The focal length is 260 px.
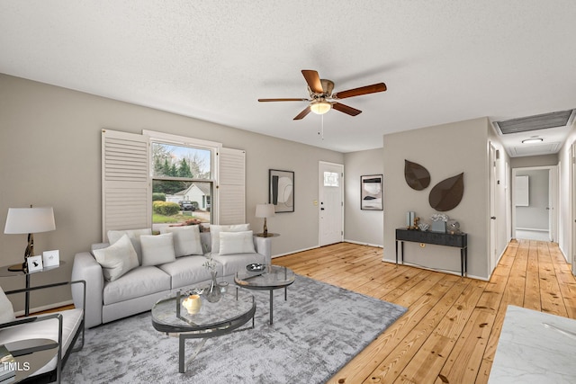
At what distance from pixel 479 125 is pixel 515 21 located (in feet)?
8.60

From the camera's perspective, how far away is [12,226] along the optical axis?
240cm

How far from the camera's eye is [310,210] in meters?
6.37

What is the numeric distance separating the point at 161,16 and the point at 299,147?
14.4 ft

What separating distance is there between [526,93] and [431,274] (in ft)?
9.63

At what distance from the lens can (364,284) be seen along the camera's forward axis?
12.9 feet

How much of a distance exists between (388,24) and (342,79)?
0.90 m

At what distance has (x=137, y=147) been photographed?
3.65 m

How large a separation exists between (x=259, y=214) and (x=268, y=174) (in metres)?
1.08

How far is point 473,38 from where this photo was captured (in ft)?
6.93

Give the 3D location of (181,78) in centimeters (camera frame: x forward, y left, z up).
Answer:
(289, 119, 127)

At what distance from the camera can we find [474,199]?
4211 millimetres

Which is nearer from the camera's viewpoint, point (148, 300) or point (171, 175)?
point (148, 300)

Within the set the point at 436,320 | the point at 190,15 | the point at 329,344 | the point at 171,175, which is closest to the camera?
the point at 190,15

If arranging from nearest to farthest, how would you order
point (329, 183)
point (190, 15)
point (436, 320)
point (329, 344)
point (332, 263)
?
point (190, 15) → point (329, 344) → point (436, 320) → point (332, 263) → point (329, 183)

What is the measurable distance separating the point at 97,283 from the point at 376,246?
589cm

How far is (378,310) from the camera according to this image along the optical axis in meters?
3.00

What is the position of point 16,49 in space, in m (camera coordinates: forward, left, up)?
(2.34, 2.45, 1.28)

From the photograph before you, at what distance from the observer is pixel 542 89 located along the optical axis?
120 inches

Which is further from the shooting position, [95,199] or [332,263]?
[332,263]

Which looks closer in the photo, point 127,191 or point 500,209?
point 127,191

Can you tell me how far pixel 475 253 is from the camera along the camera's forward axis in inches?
165

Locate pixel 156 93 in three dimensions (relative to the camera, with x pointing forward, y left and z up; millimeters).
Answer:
(3275, 1667, 1252)
